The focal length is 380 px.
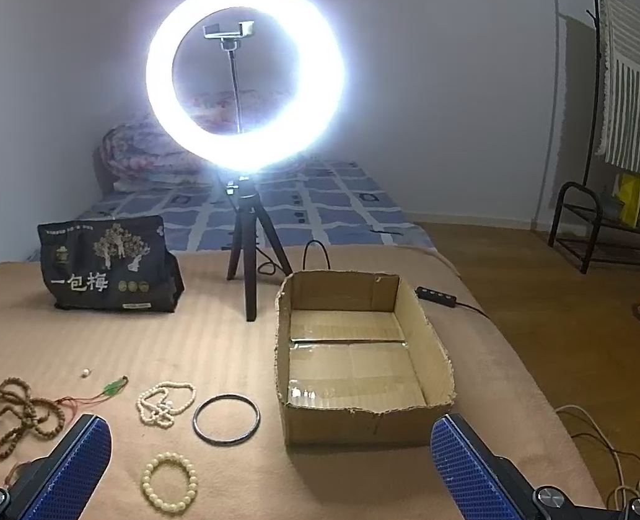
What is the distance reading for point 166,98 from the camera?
46.8cm

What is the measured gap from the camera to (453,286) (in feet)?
2.195

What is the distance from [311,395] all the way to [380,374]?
0.091 m

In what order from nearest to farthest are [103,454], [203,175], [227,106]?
[103,454] → [227,106] → [203,175]

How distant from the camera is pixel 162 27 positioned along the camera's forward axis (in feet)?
1.371

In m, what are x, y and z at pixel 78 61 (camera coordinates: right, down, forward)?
(-0.770, -0.705, 0.964)

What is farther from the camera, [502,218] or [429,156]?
[502,218]

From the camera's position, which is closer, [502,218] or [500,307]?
[500,307]

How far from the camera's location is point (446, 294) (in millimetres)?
608

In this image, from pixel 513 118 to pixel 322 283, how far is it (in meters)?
1.806

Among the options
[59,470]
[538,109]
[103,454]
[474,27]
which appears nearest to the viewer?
[59,470]

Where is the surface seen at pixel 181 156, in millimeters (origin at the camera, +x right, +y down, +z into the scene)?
(-464, -366, 1216)

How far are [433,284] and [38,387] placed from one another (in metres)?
0.647

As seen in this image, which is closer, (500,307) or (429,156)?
(500,307)

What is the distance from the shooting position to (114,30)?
120.3 centimetres

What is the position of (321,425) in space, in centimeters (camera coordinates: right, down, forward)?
(0.4, 14.4, 31.2)

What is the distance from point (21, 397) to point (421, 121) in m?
1.871

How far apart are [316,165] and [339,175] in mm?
204

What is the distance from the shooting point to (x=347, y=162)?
1.723 metres

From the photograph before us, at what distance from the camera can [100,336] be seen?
477mm

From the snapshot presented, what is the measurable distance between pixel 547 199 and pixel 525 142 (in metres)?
0.386

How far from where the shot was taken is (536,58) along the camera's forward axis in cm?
162.0

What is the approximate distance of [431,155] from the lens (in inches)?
72.29
